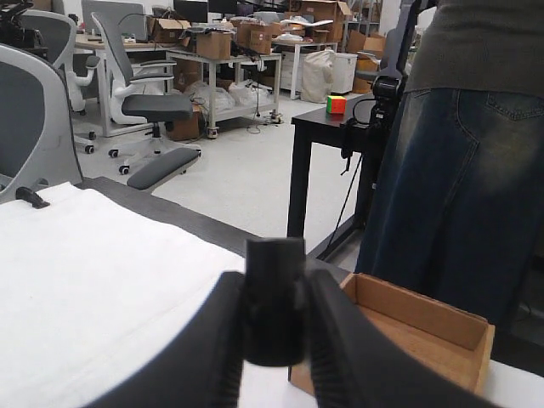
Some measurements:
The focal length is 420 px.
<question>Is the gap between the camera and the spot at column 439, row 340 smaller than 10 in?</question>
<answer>nope</answer>
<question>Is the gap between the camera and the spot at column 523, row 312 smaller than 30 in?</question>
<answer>nope</answer>
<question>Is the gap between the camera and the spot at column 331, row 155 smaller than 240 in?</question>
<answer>yep</answer>
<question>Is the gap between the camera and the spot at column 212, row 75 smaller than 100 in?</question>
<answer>nope</answer>
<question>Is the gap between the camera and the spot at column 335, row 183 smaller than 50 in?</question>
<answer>nope</answer>
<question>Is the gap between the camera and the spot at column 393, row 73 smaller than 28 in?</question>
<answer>nope</answer>
